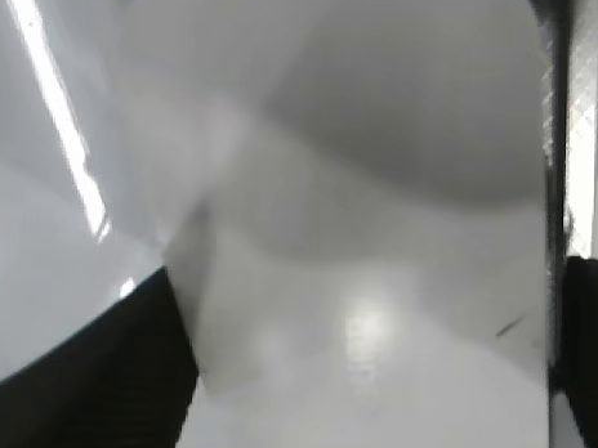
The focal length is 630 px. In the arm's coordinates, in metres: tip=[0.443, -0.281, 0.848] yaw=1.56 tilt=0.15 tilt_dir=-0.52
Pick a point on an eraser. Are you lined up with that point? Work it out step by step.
Eraser: at (357, 245)
Where the gripper would land: (378, 300)
Error right in the image ≈ -0.002 m
Error up in the image ≈ 0.025 m
Image right, in the arm's axes = (cos(yaw), sin(yaw)) = (cos(1.56), sin(1.56)) = (0.011, 1.000)
Image up, in the arm's axes = (-sin(yaw), cos(yaw)) = (-1.000, 0.011)
Move = error right × image right + error up × image up = -0.002 × (0.011, 1.000) + 0.025 × (-1.000, 0.011) = (-0.025, -0.002) m
New position = tip + move = (0.443, -0.281) + (-0.025, -0.002) = (0.418, -0.283) m
Distance to move = √((-0.025)² + (-0.002)²) = 0.025 m
Lined up (within 0.02 m)? 0.025 ≥ 0.02, so no
